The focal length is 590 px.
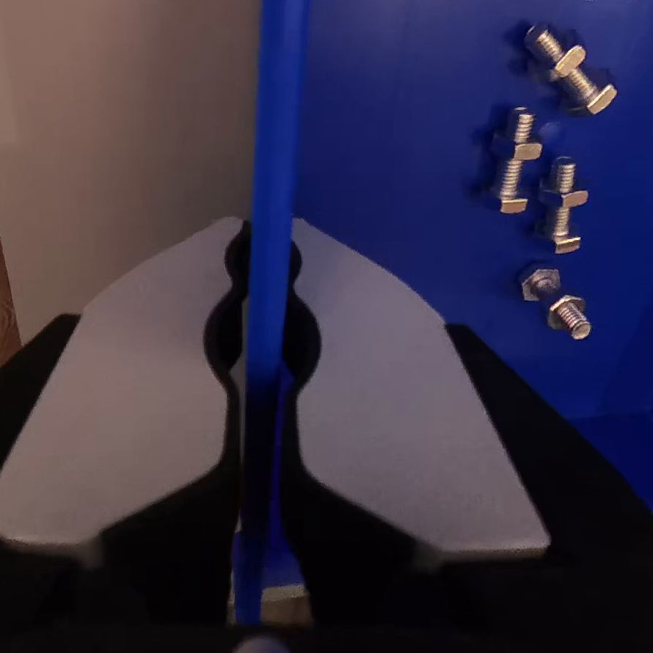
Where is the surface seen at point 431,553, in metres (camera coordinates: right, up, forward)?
(0.011, -0.024, 0.067)

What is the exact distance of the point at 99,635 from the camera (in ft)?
0.173

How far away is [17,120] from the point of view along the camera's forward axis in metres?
0.148

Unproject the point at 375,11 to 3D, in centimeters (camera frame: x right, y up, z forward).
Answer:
(1.2, 8.4, 15.2)

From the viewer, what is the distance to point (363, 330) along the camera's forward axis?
9.5cm

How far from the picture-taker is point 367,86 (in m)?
0.164

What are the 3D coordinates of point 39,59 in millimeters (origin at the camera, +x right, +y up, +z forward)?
(-75, 69, 140)

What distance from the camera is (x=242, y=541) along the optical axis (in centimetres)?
12.2

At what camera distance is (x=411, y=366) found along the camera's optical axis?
0.294ft

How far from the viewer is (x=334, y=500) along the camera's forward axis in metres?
0.071

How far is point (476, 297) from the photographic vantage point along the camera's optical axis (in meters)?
0.222

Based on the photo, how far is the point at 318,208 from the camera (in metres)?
0.183
